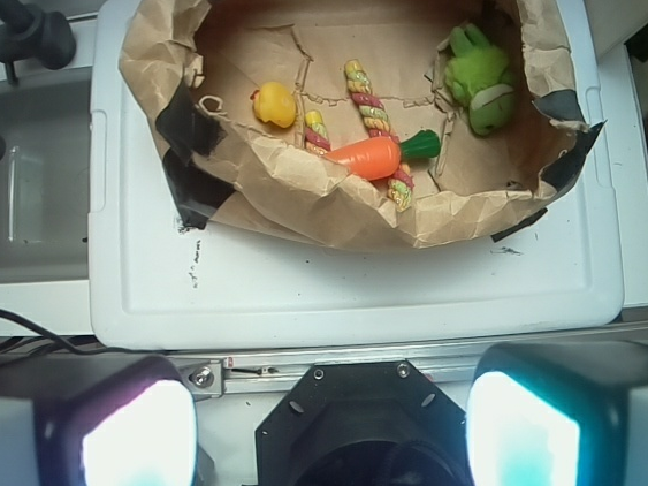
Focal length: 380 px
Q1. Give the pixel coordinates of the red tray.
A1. The camera can't see the red tray from here.

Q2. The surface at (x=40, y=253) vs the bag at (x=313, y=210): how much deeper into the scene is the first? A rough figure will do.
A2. About 12 cm

